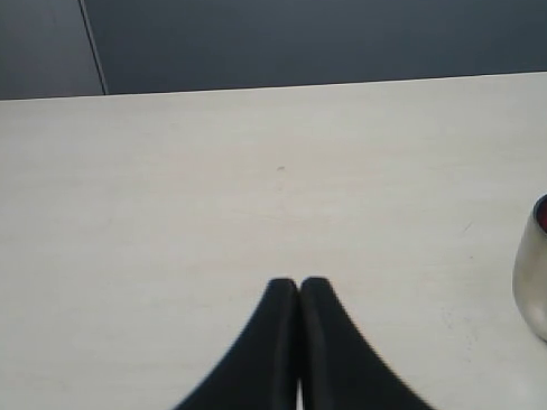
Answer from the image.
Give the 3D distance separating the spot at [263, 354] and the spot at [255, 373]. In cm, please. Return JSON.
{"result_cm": 0.6}
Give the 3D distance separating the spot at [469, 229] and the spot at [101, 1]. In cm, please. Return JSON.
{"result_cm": 73.9}
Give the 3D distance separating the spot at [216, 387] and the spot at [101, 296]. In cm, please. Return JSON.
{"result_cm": 36.3}
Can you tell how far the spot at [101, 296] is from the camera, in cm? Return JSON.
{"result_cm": 41.8}
